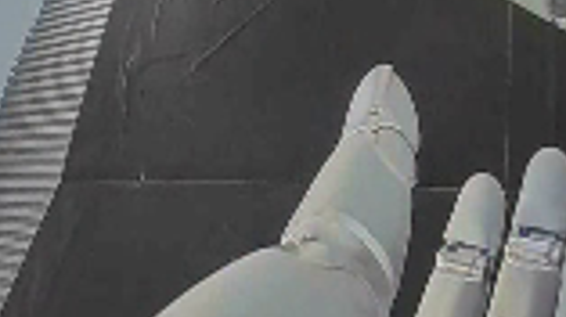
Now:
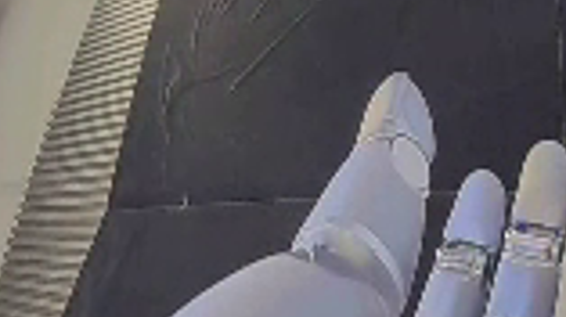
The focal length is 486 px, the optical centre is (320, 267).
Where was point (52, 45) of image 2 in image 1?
[10, 10]
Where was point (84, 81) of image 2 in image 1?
[42, 49]
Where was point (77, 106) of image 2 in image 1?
[34, 74]
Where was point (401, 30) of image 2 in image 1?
[362, 26]
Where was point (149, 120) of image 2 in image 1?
[107, 94]
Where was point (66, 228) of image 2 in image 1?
[18, 197]
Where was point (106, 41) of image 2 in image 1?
[66, 11]
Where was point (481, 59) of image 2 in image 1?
[435, 61]
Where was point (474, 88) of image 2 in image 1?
[427, 88]
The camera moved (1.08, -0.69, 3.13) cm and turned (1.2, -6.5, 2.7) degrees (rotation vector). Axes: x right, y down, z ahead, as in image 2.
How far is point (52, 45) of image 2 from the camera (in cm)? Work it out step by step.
Match in image 1: (10, 10)
Lens distortion: too large to triangulate
Estimated depth ~ 176.6 cm
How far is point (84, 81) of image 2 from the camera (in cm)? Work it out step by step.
Match in image 1: (42, 49)
Lens distortion: too large to triangulate
Estimated depth ~ 153.9 cm
